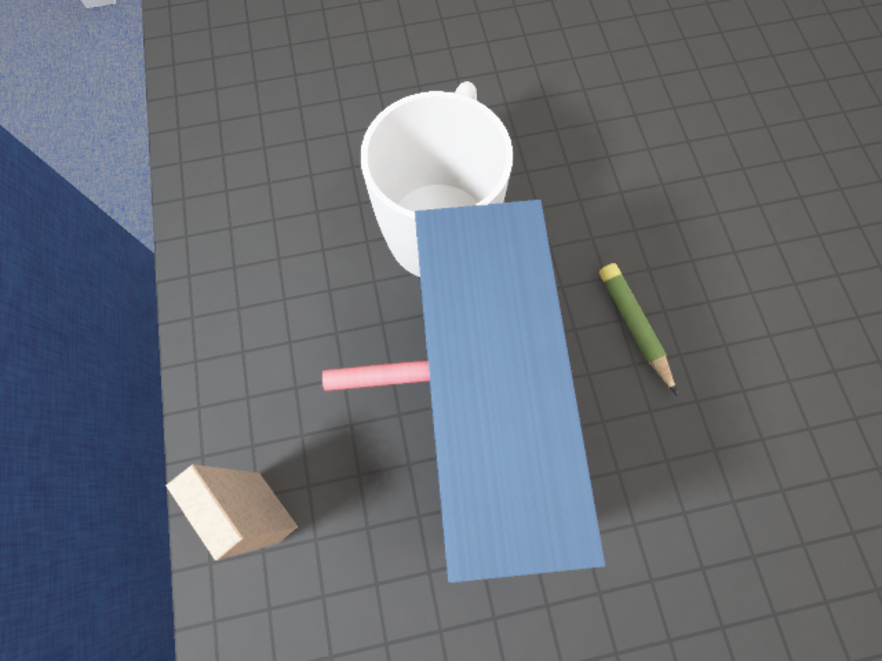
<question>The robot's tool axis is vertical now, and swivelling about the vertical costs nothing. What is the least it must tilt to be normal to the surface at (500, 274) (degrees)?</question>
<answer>0</answer>
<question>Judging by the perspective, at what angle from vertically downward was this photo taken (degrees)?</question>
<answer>18</answer>
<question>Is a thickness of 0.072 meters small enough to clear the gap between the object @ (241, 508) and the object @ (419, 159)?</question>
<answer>yep</answer>
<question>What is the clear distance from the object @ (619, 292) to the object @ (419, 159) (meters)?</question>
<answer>0.072</answer>
